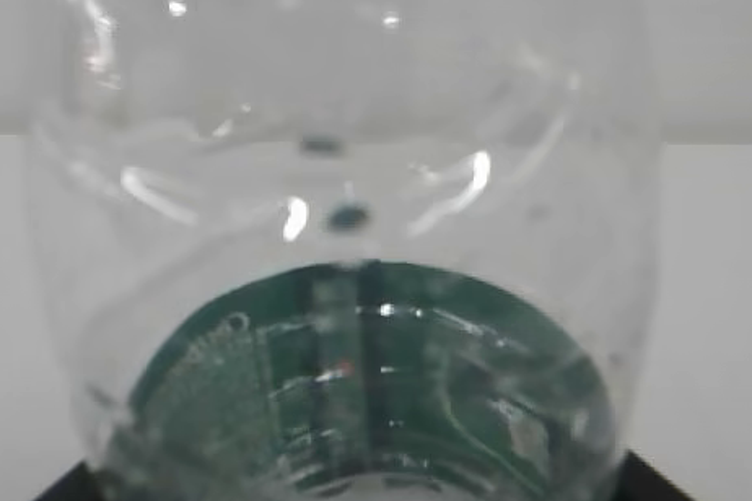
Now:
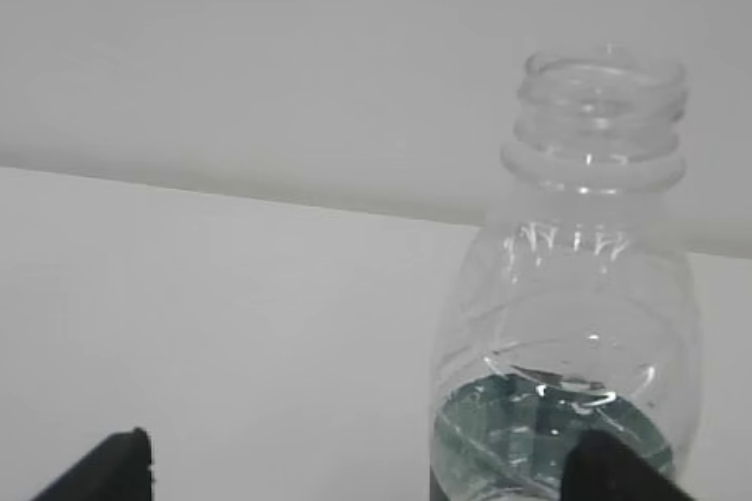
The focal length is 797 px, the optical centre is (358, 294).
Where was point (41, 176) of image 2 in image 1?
out of view
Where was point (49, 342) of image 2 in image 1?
out of view
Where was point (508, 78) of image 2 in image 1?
out of view
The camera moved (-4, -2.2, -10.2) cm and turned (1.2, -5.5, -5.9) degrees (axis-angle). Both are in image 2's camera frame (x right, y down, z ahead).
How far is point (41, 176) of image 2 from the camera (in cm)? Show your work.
In image 1: out of view, so can't triangulate
Depth by eye ≈ 54.8 cm
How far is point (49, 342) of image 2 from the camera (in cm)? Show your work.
In image 1: out of view, so can't triangulate
Depth by eye ≈ 38.4 cm
